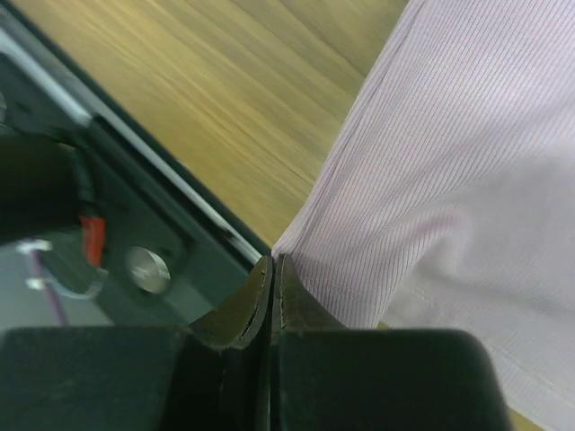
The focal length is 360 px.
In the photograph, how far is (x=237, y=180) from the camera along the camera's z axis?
0.186 meters

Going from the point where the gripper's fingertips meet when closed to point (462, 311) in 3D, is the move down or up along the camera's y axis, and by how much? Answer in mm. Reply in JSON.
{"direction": "down", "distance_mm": 21}

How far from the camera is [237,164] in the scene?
0.602ft

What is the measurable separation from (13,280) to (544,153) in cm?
40.4

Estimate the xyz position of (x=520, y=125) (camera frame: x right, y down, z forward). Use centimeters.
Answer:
(8.2, -3.3, 12.4)

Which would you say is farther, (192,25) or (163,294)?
(163,294)

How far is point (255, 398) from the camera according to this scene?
0.063 meters

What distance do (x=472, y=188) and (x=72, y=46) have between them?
234 mm

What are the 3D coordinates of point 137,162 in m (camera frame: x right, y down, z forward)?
(-0.091, -0.033, 0.213)

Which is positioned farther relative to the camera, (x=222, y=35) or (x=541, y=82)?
(x=222, y=35)

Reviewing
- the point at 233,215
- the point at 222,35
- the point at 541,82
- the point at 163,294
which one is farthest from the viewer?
the point at 163,294

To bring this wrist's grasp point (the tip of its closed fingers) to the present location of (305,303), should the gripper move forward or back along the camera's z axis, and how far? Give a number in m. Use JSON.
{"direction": "back", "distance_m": 0.057}

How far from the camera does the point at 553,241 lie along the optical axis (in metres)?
0.130

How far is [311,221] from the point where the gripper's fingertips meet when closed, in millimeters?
23

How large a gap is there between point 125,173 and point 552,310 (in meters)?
0.228

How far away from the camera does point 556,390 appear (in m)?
0.145

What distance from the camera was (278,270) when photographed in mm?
123

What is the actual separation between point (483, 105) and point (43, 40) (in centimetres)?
25.4

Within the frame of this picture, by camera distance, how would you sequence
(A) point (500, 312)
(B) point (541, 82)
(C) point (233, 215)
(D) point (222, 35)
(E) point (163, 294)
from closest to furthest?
(B) point (541, 82) < (A) point (500, 312) < (D) point (222, 35) < (C) point (233, 215) < (E) point (163, 294)

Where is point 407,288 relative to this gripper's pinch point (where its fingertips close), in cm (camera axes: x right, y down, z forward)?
(5.7, 1.2, 0.8)

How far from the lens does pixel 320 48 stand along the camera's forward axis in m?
0.149

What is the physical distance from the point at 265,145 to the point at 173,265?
10.0 cm

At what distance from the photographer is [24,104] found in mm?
244

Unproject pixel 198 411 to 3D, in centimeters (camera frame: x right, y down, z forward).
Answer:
(-1.0, 2.1, 3.9)

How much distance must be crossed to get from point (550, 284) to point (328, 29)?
133 millimetres

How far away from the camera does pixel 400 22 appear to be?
0.131 m

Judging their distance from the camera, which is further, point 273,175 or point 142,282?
point 142,282
